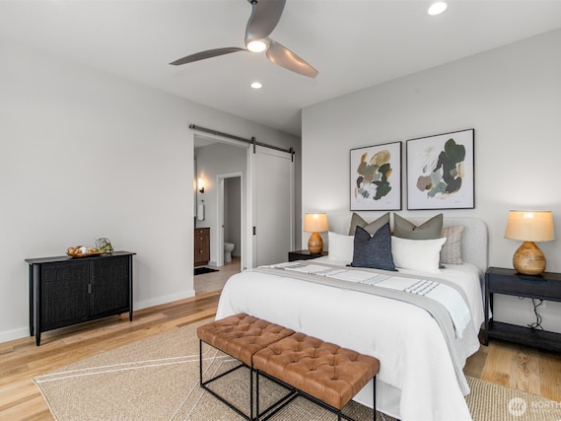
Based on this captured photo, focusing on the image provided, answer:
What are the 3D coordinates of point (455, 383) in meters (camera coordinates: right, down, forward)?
(0.88, 0.87, 1.47)

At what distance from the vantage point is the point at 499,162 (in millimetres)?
2948

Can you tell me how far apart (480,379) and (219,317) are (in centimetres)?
205

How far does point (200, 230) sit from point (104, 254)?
374 cm

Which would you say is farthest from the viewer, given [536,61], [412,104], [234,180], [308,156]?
[234,180]

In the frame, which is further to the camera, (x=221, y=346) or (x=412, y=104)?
(x=412, y=104)

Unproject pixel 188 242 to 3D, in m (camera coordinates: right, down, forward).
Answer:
(-1.35, 0.46, 4.34)

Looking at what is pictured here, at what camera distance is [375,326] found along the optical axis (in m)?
1.63

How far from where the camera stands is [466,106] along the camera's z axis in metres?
3.15

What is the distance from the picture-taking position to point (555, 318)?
8.78 feet

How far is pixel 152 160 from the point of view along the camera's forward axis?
3.91m

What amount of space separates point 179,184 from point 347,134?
8.15ft

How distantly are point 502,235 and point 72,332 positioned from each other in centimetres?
445

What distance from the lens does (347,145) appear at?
4136mm

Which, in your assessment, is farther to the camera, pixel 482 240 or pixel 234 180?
pixel 234 180

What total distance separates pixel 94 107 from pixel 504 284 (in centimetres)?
458

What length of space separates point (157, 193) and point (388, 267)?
3.03 m

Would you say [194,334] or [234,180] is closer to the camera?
[194,334]

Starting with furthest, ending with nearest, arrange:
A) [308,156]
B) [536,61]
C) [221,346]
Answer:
1. [308,156]
2. [536,61]
3. [221,346]

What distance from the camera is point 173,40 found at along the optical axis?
9.24ft

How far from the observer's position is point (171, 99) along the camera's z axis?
4.09 meters

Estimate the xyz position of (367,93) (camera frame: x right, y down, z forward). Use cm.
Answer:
(116, -157, 392)

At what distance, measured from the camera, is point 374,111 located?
12.6 ft
